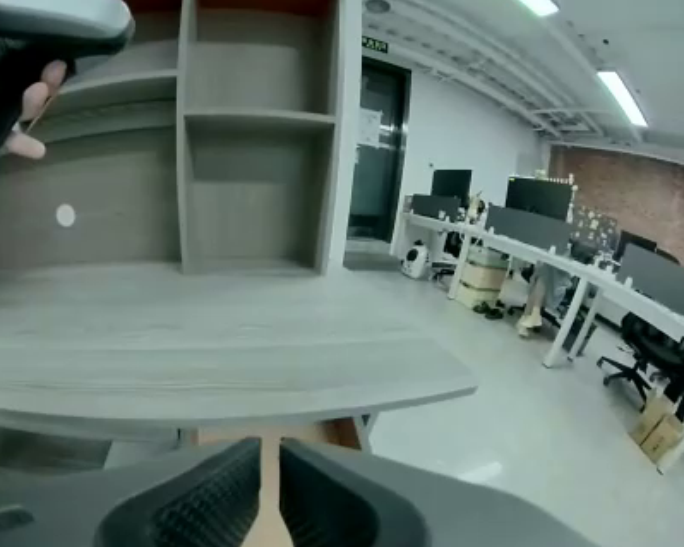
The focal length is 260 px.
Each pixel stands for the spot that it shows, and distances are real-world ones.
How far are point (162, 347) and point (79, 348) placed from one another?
0.091 m

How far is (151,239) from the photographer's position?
1.480 feet

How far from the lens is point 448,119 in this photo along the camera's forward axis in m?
3.393

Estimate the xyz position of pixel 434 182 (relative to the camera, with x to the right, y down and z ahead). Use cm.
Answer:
(111.5, -108.0, 311.0)

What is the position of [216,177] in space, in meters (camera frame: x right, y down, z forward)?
(-0.245, -0.206, 0.479)

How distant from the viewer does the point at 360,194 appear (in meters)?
3.468

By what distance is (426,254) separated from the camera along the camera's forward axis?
3.184m

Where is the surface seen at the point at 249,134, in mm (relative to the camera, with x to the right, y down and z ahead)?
(-171, -286, 476)

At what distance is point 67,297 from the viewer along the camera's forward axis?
24.6 centimetres

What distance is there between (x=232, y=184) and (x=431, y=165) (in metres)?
3.593

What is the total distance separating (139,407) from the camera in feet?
0.423

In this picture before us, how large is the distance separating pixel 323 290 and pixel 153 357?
275 mm

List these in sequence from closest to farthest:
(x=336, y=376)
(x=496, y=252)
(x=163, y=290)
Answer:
(x=336, y=376)
(x=163, y=290)
(x=496, y=252)

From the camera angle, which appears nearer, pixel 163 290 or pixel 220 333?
pixel 220 333

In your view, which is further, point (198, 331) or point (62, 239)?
point (62, 239)

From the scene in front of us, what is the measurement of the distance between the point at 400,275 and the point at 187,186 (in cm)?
314.9

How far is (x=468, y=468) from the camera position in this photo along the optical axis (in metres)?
0.836

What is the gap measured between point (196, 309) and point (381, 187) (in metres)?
3.515

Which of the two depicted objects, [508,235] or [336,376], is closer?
[336,376]

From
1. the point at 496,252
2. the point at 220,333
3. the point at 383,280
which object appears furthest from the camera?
the point at 383,280

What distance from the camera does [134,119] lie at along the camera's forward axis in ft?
1.215

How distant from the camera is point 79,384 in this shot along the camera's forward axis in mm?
125

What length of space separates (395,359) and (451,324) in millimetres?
2130
